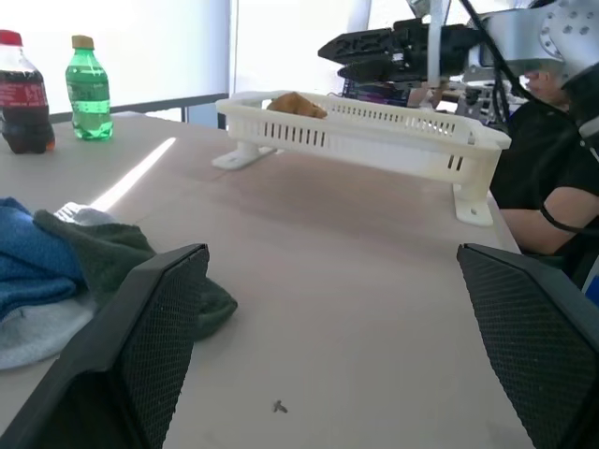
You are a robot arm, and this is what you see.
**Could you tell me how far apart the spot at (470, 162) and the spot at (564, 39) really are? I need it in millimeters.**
Looks like 129 mm.

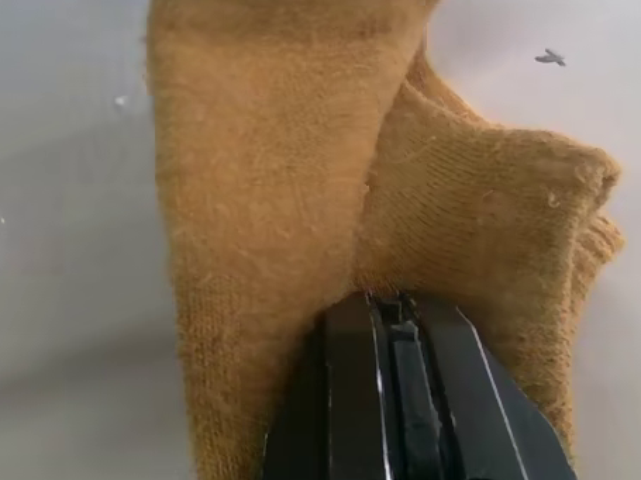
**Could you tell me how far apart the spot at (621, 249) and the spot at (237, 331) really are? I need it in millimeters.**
Looks like 86 mm.

